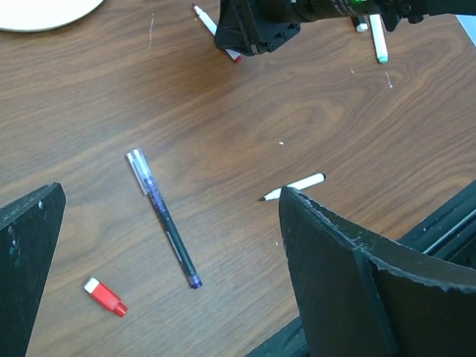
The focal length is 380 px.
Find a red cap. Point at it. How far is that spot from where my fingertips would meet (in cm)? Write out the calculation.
Where the fingertips would meet: pixel (169, 194), depth ≈ 14.8 cm
Red cap: pixel (104, 295), depth ≈ 31.6 cm
Ahead = object depth - fingertip depth = 31.6 - 14.8 = 16.8 cm
Right of the fingertips ≈ -6.3 cm
Down from the fingertips ≈ 11.2 cm
Distance = √(ahead² + right² + down²) = √(16.8² + (-6.3)² + 11.2²) = 21.2 cm
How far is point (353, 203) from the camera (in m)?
0.442
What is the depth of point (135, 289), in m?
0.335
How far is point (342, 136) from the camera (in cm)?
46.7
